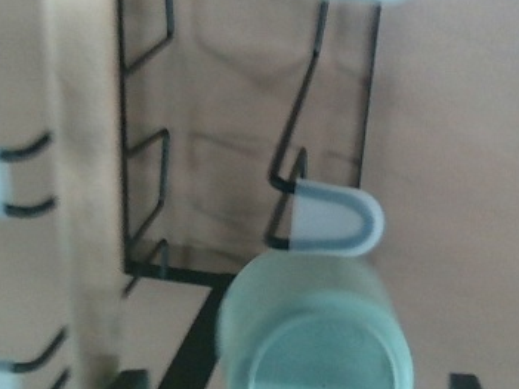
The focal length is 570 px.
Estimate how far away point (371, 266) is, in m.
0.326
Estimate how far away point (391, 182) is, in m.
0.308
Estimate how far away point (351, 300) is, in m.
0.178
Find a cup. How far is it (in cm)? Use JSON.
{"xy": [317, 367], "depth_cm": 17.8}
